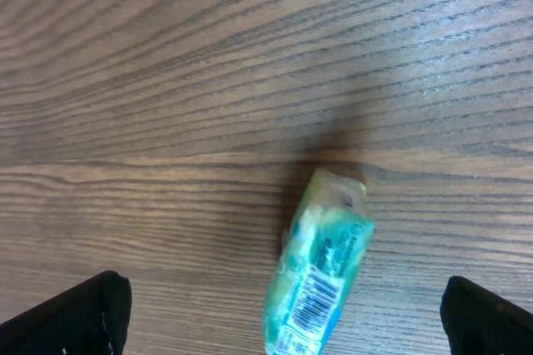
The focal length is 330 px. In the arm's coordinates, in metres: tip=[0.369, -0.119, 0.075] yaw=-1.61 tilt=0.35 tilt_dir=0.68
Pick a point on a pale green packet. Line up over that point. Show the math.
Pale green packet: at (331, 229)
Going straight down, the gripper lands at: (299, 247)
Offset right in the image ≈ 0.013 m
Offset up in the image ≈ 0.010 m
Image right, in the arm's axes = (cos(yaw), sin(yaw)) = (cos(-1.61), sin(-1.61)) = (-0.039, -0.999)
Image up, in the arm's axes = (-sin(yaw), cos(yaw)) = (0.999, -0.039)
Move = offset right · image right + offset up · image up = 0.013 · (-0.039, -0.999) + 0.010 · (0.999, -0.039) = (0.009, -0.013) m
Target = tip + move = (0.369, -0.119) + (0.009, -0.013) = (0.378, -0.132) m
Distance to move = √(0.009² + (-0.013)²) = 0.016 m
Lined up before moving (within 0.02 m)? 0.016 < 0.02, so yes
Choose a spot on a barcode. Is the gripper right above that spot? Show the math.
Barcode: at (315, 303)
Going straight down, the gripper lands at: (299, 247)
Offset right in the image ≈ 0.007 m
Offset up in the image ≈ -0.025 m
Image right, in the arm's axes = (cos(yaw), sin(yaw)) = (cos(-1.61), sin(-1.61)) = (-0.039, -0.999)
Image up, in the arm's axes = (-sin(yaw), cos(yaw)) = (0.999, -0.039)
Move = offset right · image right + offset up · image up = 0.007 · (-0.039, -0.999) + (-0.025) · (0.999, -0.039) = (-0.025, -0.006) m
Target = tip + move = (0.369, -0.119) + (-0.025, -0.006) = (0.344, -0.125) m
Distance to move = √((-0.025)² + (-0.006)²) = 0.026 m
Lined up (within 0.02 m)? 0.026 ≥ 0.02, so no
